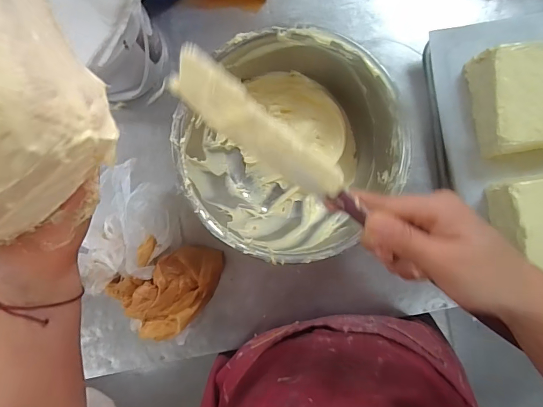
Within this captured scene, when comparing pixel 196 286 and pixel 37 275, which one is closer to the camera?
pixel 37 275

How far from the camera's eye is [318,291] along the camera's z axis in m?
0.539

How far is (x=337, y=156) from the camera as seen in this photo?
1.700ft

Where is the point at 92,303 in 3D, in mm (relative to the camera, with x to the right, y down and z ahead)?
(-253, 142, 561)

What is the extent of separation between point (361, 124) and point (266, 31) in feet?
0.587

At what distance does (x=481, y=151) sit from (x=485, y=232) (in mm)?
309

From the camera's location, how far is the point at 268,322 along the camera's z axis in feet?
1.782

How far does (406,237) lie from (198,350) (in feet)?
1.402

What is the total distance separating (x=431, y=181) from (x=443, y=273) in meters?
0.345

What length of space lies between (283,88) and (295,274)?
0.261 m

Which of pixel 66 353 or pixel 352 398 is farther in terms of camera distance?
pixel 352 398

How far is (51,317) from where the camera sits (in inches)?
11.12

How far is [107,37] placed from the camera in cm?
38.8

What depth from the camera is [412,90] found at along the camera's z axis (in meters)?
0.537

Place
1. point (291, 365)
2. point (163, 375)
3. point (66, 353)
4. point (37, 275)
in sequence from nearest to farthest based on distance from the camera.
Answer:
point (37, 275), point (66, 353), point (291, 365), point (163, 375)

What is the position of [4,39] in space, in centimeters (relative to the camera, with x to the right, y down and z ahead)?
(-12.5, -7.7, 18.8)

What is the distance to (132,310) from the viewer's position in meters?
0.516

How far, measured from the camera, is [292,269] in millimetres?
549

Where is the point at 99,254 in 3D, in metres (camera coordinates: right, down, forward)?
(-0.211, 0.063, 0.486)

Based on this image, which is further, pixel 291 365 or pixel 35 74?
pixel 291 365

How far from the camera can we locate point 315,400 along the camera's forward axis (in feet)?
1.080

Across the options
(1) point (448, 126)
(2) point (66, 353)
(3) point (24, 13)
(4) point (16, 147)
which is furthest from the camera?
(1) point (448, 126)
